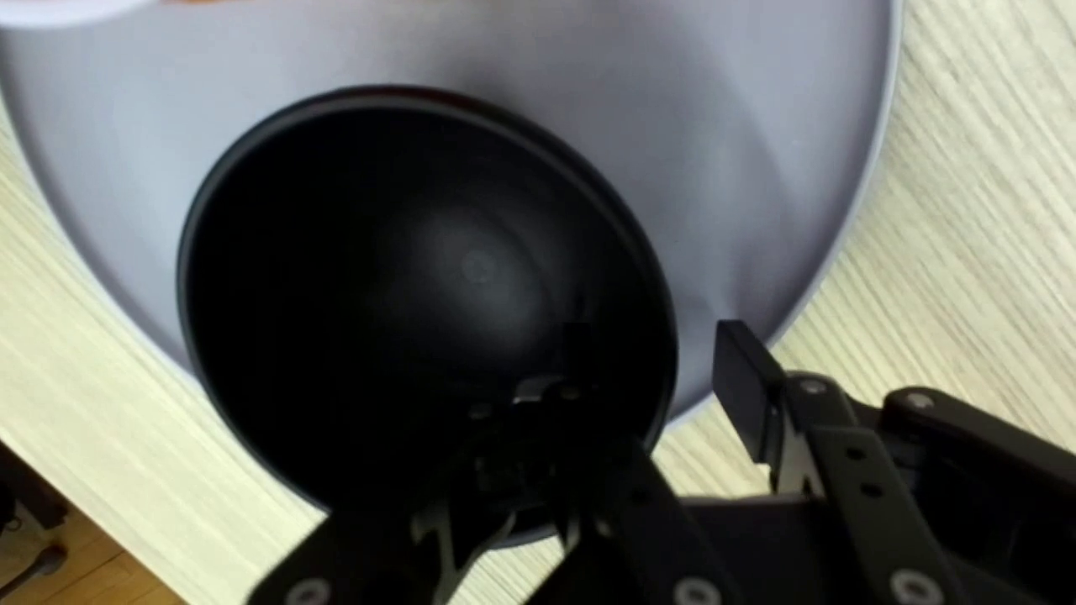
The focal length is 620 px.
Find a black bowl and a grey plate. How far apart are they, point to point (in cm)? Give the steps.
Black bowl: pixel (408, 234), depth ≈ 18.1 cm
Grey plate: pixel (715, 97), depth ≈ 17.0 cm
Difference in the image plane ≈ 9.4 cm
Depth difference = 18.1 - 17.0 = 1.1 cm
Total distance = √(difference in the image plane² + depth difference²) = √(9.4² + 1.1²) = 9.5 cm
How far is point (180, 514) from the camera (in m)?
0.28
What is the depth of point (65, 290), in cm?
24.6
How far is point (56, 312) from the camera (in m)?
0.25
